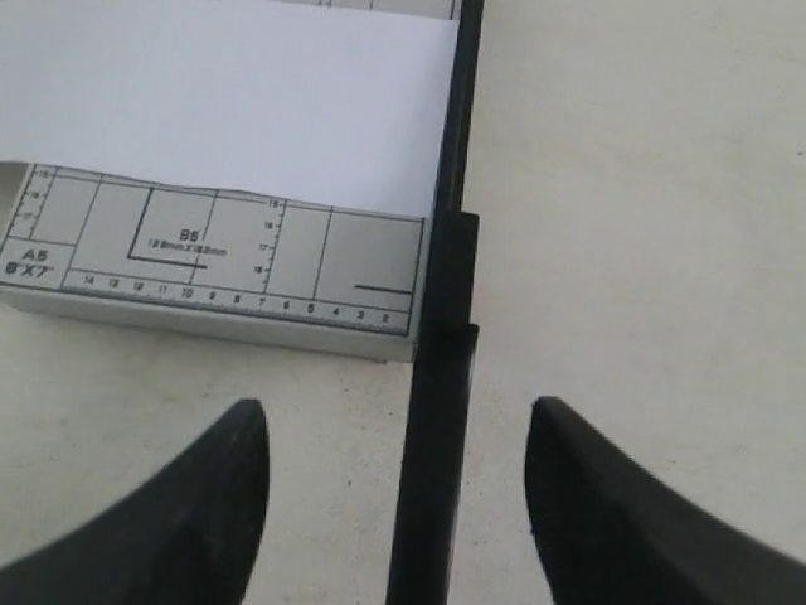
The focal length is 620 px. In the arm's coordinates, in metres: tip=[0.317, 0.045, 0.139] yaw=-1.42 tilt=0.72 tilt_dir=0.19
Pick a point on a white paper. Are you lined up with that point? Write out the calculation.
White paper: pixel (228, 106)
Where the gripper would land if lowered vertically: (403, 479)
Gap right in the image ≈ -0.082 m
Gap up in the image ≈ 0.158 m
Image right, in the arm's axes = (cos(yaw), sin(yaw)) = (cos(-1.42), sin(-1.42)) = (0.150, -0.989)
Image up, in the arm's axes = (-sin(yaw), cos(yaw)) = (0.989, 0.150)
Move = gap right × image right + gap up × image up = -0.082 × (0.150, -0.989) + 0.158 × (0.989, 0.150) = (0.144, 0.105) m
New position = tip + move = (0.317, 0.045) + (0.144, 0.105) = (0.461, 0.150) m
Distance to move = √(0.144² + 0.105²) = 0.178 m
Lined up (within 0.02 m)? 0.178 ≥ 0.02, so no
